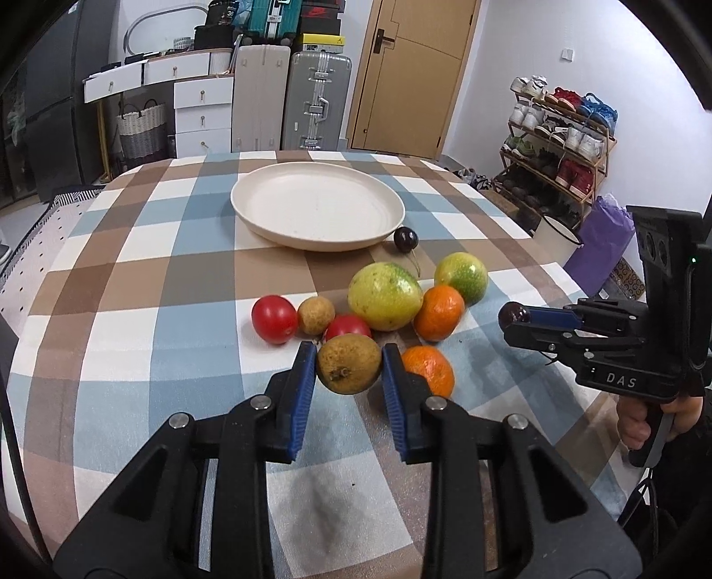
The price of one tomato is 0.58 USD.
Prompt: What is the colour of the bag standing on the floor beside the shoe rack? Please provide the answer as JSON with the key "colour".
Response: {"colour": "purple"}

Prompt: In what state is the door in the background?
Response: It is shut.

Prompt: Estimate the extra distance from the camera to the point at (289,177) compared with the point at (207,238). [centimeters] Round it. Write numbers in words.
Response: twelve centimetres

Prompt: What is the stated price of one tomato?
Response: 0.58 USD

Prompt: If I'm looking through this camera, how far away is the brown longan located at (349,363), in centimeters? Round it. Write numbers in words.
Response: eleven centimetres

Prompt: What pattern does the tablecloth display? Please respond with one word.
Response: Checkered

